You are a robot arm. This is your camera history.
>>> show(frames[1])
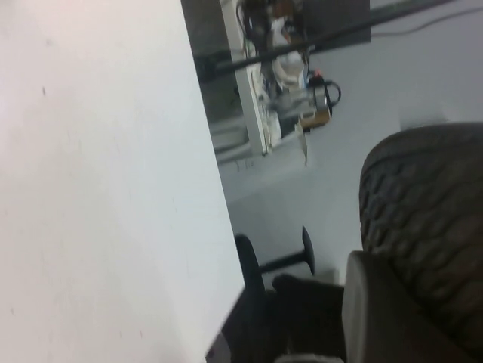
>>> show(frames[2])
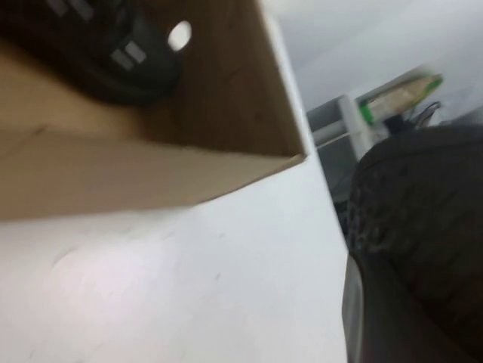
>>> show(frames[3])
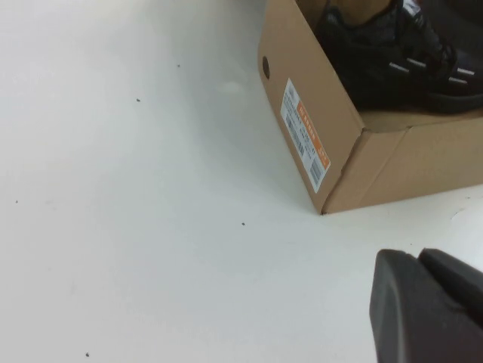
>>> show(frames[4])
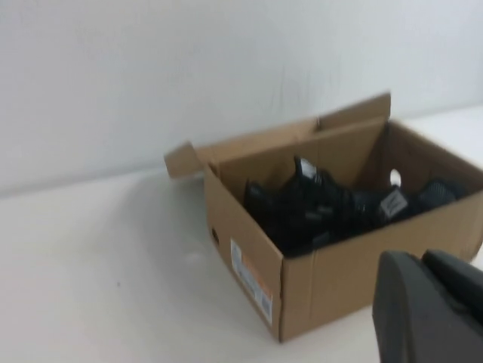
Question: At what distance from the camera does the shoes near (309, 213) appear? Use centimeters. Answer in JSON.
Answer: {"estimate_cm": 62.0}

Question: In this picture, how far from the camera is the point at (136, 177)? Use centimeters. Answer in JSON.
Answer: {"estimate_cm": 83.9}

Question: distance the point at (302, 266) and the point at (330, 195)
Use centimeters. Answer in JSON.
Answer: {"estimate_cm": 19.0}

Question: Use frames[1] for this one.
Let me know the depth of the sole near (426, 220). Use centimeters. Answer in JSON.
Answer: {"estimate_cm": 10.4}

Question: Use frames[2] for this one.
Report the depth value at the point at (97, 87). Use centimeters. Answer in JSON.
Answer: {"estimate_cm": 37.0}

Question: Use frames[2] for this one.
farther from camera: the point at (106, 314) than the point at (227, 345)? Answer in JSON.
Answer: {"estimate": false}

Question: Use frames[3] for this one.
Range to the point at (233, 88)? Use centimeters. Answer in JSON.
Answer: {"estimate_cm": 52.4}

